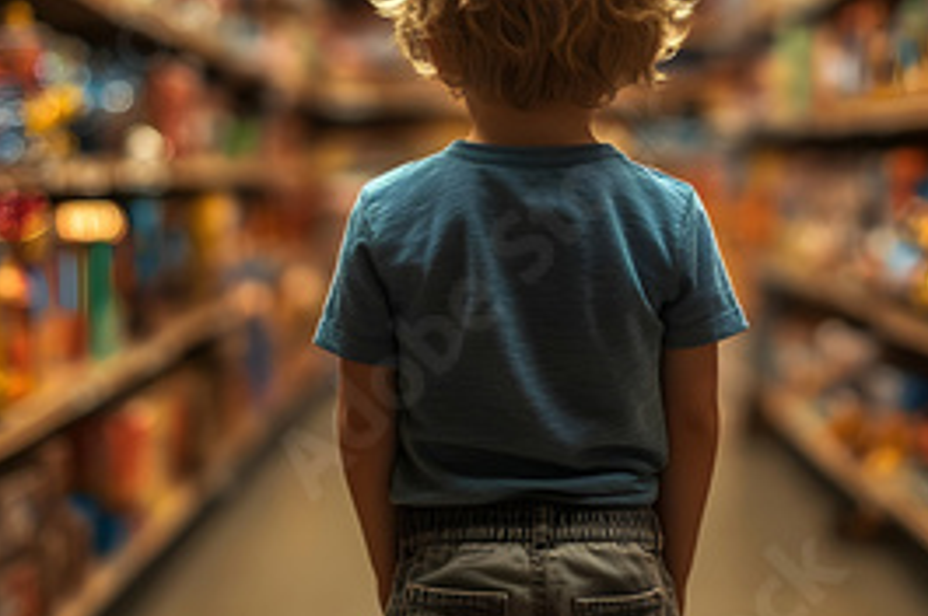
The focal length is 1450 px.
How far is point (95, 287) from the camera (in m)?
3.199
